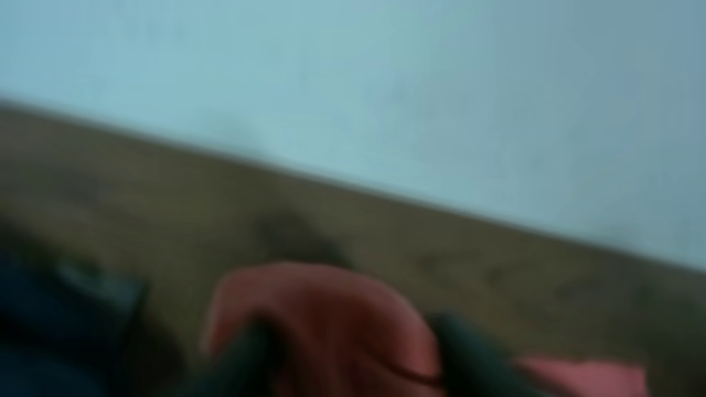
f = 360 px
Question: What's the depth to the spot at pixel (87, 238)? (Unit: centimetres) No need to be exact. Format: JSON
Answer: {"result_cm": 32}

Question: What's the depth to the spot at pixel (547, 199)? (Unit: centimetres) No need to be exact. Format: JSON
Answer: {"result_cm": 49}

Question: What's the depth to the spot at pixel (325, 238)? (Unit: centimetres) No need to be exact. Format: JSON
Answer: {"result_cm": 40}

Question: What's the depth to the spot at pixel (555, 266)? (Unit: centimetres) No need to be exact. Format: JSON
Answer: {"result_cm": 48}

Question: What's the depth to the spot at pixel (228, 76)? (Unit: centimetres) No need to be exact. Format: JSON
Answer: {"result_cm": 38}

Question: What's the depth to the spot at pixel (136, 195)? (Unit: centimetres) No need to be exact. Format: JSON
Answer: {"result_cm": 36}

